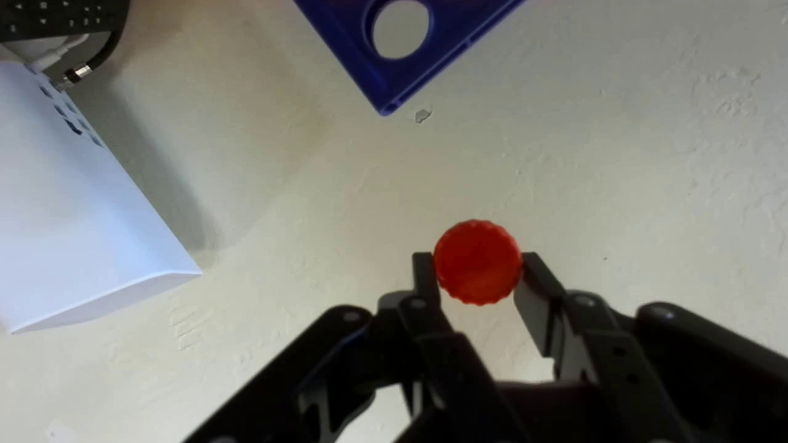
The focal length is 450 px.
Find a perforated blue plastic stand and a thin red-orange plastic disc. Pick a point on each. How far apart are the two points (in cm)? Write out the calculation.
Perforated blue plastic stand: pixel (389, 79), depth ≈ 17.2 cm
Thin red-orange plastic disc: pixel (477, 254), depth ≈ 15.3 cm
Difference in the image plane ≈ 7.2 cm
Depth difference = 17.2 - 15.3 = 1.9 cm
Straight-line distance = sqrt(difference in the image plane^2 + depth difference^2) = sqrt(7.2^2 + 1.9^2) = 7.4 cm
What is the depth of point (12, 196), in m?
0.292
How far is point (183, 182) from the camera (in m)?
0.411
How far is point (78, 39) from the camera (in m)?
0.344
